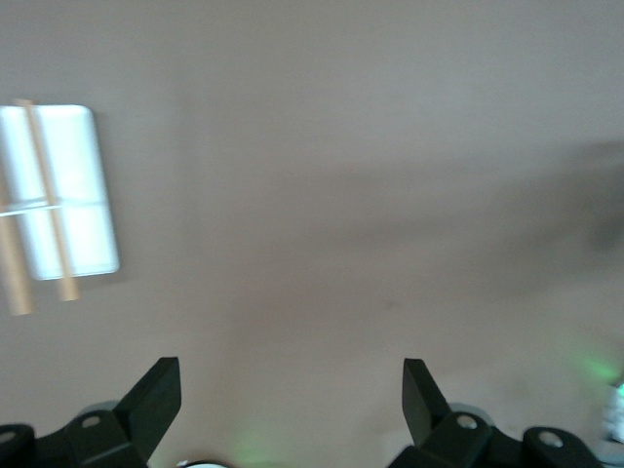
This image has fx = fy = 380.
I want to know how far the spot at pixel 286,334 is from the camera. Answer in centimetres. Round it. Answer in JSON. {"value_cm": 66}
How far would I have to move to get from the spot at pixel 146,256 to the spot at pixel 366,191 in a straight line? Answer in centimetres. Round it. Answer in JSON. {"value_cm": 37}
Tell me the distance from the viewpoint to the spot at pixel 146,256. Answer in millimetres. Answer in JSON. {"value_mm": 579}
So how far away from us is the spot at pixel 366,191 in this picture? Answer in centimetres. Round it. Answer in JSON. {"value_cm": 64}
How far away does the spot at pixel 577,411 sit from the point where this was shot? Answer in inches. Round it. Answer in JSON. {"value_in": 35}
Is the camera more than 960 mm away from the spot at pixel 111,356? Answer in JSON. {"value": false}
